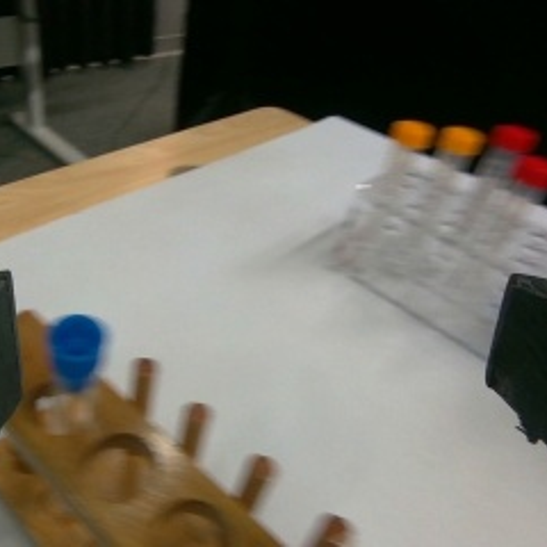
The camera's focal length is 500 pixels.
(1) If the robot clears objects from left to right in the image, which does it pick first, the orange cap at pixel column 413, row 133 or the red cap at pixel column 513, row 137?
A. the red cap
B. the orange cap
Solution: B
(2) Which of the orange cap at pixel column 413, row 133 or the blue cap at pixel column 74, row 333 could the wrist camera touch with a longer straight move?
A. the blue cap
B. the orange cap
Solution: B
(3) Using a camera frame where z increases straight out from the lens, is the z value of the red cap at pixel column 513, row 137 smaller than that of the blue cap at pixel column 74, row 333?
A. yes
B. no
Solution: B
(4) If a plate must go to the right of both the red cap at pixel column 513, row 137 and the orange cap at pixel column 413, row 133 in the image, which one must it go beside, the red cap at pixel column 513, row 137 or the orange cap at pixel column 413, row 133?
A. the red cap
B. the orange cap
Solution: A
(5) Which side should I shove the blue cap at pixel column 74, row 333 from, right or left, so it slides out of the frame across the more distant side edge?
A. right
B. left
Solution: B
